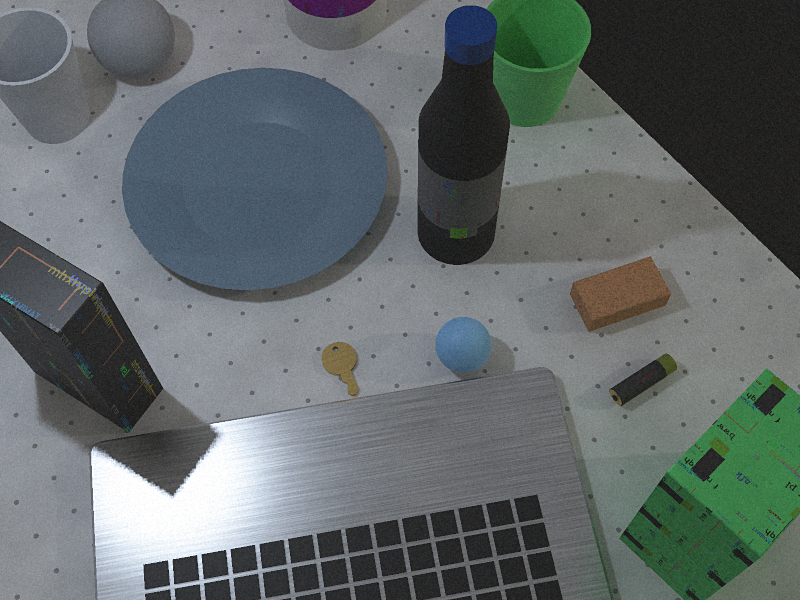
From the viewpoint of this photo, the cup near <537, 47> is 84.5 cm away.
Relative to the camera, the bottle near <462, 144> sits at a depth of 65.6 cm.
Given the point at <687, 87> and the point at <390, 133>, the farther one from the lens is the point at <687, 87>.
